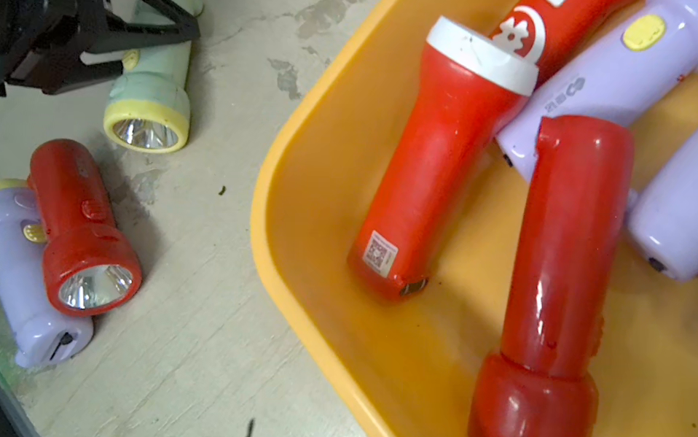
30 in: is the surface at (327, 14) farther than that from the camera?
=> no
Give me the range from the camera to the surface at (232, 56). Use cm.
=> Approximately 37.4 cm.
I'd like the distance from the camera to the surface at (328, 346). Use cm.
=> About 18.3 cm.
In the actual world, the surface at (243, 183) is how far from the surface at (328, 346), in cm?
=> The distance is about 17.3 cm.
